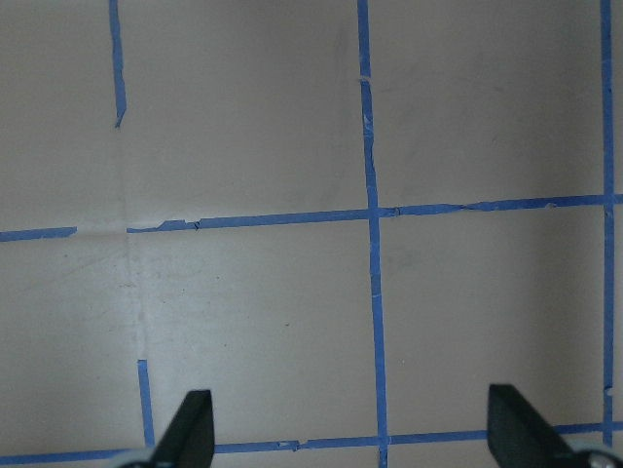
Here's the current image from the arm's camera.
**How much distance separates the camera from point (190, 80)?
A: 447 mm B: 2179 mm C: 758 mm D: 1285 mm**
A

**In this picture, how far from the camera is point (361, 400)?
A: 253 mm B: 475 mm**
B

**What is the depth value of point (411, 19)?
A: 293 mm B: 661 mm C: 440 mm D: 992 mm**
C

**I need to know if point (162, 202) is closer than 190 mm to the camera.
A: No B: Yes**
A

**Distance from camera to point (121, 439): does it exceed 300 mm?
A: No B: Yes**
B

